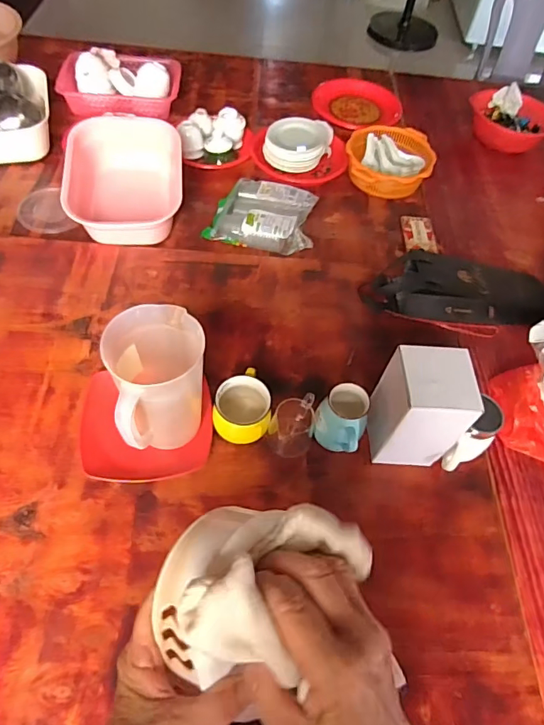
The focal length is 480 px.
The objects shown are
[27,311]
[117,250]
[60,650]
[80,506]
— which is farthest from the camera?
[117,250]

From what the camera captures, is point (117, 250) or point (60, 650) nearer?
point (60, 650)

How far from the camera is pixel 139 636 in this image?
11.78 inches

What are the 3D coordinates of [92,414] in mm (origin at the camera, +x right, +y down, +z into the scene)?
(-301, 88, 806)

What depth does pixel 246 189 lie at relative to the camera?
1119 millimetres

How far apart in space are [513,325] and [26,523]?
96.0cm

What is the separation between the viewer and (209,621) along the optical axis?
0.825ft

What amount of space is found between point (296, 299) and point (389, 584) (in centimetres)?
55.0

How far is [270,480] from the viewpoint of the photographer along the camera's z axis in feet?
2.56

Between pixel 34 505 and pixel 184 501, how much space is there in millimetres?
223

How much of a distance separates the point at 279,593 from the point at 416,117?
5.024 ft

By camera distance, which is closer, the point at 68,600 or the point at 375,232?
the point at 68,600

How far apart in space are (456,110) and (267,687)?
5.157 feet

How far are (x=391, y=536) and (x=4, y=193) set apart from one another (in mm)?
1109

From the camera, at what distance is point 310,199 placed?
1086 millimetres

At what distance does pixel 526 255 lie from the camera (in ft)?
3.73

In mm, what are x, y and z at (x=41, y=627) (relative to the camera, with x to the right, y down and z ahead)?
(-308, 354, 646)

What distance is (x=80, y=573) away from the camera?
2.254ft

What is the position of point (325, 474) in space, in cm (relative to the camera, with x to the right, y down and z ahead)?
(8.6, 18.1, 78.2)

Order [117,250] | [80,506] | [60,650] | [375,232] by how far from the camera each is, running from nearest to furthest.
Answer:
[60,650], [80,506], [117,250], [375,232]

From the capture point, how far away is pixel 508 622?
0.69 metres

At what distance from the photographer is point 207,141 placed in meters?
1.21

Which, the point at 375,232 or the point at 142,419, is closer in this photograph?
the point at 142,419
